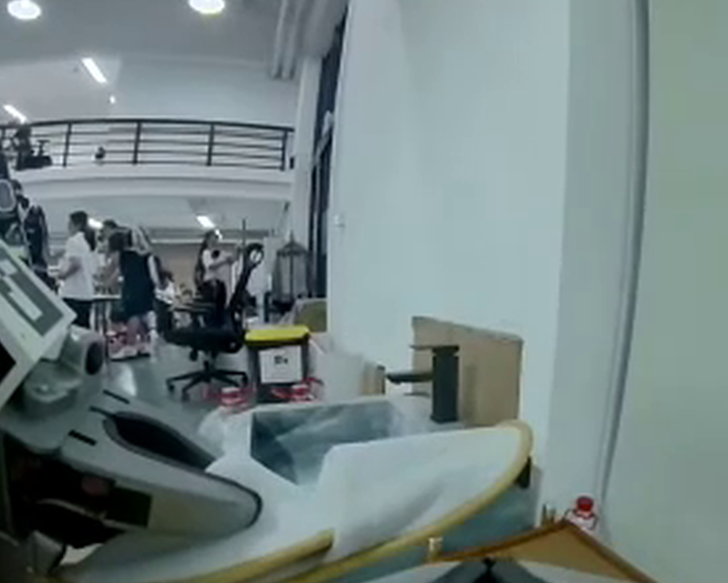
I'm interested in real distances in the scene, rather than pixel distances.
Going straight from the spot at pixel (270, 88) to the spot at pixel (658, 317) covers 7.6 m.
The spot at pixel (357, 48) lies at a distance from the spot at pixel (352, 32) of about 0.5 m.
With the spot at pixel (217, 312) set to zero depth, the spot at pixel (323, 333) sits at -0.5 m.
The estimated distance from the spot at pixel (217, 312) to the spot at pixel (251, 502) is 3.4 m.
